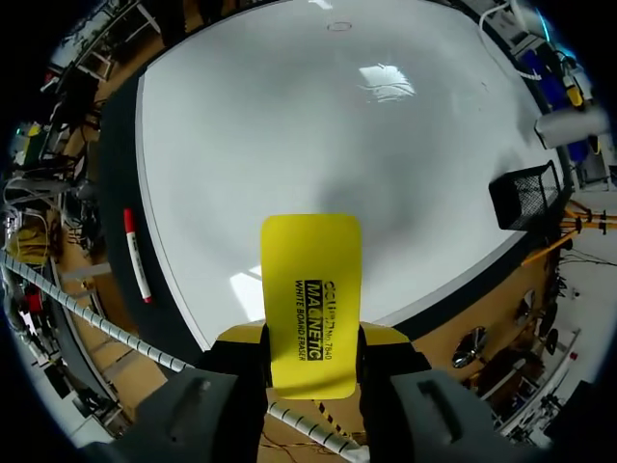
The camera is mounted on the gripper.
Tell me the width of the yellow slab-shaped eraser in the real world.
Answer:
0.043 metres
